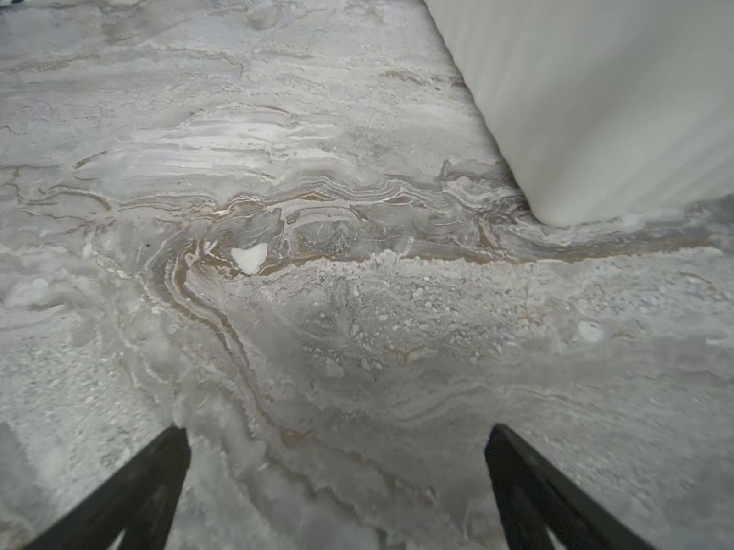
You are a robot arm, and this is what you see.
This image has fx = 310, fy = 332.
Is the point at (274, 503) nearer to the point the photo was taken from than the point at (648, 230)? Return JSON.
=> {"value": true}
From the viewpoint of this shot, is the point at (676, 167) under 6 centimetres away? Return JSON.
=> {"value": false}
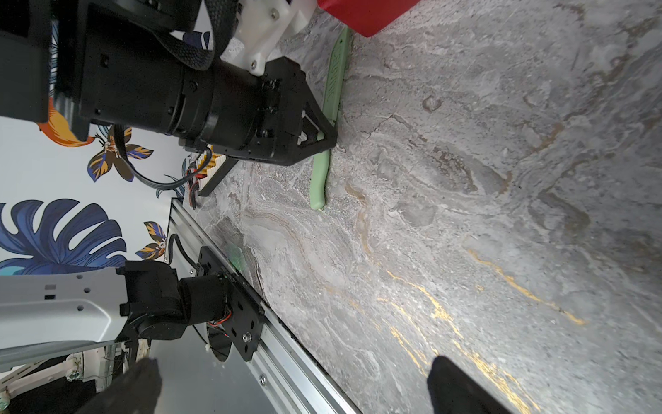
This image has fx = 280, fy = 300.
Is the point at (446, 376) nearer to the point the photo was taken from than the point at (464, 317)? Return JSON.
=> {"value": true}
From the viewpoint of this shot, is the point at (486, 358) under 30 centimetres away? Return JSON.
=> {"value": true}
